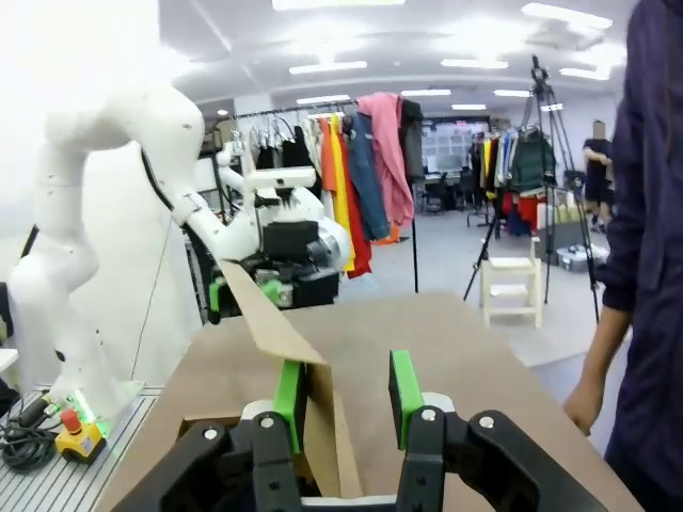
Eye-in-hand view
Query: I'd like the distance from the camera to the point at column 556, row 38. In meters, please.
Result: 3.682 meters.
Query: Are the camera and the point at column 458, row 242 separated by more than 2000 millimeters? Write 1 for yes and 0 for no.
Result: 1
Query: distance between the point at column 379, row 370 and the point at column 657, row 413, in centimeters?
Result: 41.6 centimeters.
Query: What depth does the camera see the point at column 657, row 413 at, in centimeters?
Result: 31.9 centimeters.
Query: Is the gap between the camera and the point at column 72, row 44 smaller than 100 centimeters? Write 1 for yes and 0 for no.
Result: 0
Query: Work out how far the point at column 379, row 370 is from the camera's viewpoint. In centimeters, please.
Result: 59.8 centimeters.
